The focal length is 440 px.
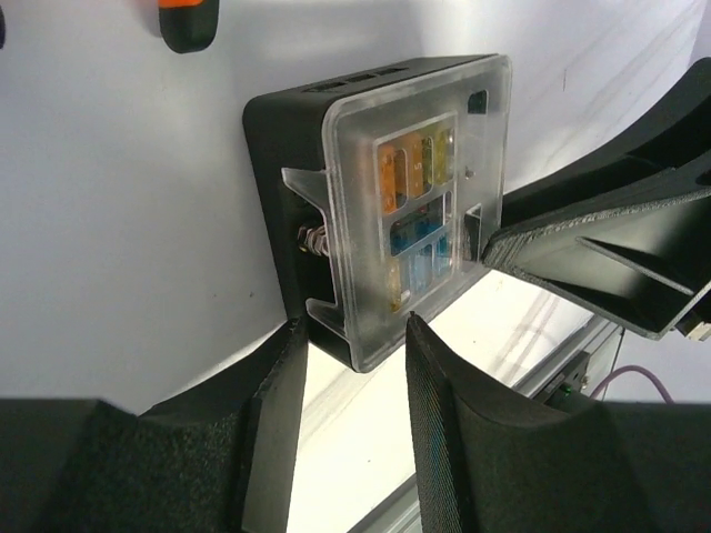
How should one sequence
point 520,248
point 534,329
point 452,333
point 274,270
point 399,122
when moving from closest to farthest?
point 399,122, point 274,270, point 520,248, point 452,333, point 534,329

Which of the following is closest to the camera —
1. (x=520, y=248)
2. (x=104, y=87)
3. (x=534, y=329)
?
(x=104, y=87)

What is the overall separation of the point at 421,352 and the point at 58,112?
9.7cm

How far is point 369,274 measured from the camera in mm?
129

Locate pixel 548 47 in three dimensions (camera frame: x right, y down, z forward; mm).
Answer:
(105, -121, 236)

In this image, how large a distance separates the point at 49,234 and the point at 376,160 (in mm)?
80

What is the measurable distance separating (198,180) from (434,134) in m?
0.071

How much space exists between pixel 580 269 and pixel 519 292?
0.147 metres

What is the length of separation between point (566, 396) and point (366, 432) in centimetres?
30.7

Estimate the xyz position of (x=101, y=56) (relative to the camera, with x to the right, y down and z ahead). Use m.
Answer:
(-0.054, -0.046, 0.092)

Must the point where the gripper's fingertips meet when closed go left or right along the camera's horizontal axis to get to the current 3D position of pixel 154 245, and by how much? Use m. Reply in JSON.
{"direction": "left", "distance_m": 0.046}

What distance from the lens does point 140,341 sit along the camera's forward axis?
118 mm

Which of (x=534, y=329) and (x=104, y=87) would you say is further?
(x=534, y=329)

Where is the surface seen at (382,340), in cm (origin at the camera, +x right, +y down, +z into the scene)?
(0.9, 2.4, 14.3)

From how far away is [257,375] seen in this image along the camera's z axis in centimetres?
9.3

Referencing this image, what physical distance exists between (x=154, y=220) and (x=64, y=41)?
42 mm

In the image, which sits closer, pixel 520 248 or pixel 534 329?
pixel 520 248

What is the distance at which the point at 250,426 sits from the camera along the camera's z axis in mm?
73

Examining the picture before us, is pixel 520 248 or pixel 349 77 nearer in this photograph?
pixel 349 77

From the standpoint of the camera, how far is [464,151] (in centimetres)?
14.7

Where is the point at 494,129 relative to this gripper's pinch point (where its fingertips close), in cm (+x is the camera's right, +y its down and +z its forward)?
(5.6, -6.8, 0.6)

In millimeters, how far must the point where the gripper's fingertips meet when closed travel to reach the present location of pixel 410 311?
25

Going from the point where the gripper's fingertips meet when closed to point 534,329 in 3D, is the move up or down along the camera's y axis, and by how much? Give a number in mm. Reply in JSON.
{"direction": "down", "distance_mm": 34}

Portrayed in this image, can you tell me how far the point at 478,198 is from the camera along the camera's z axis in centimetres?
16.2

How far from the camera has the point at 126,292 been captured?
11.1cm

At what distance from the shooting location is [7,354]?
9.6 centimetres

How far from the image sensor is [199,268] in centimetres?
12.4
